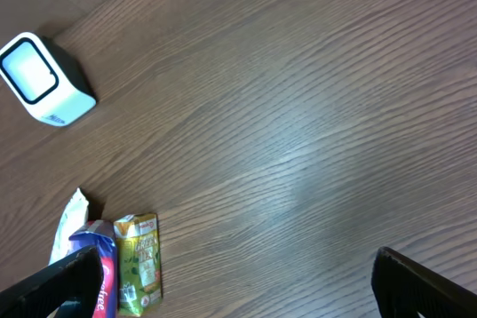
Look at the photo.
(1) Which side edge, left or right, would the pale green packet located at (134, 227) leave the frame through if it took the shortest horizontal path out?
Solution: left
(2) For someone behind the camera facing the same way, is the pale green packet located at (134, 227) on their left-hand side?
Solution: yes
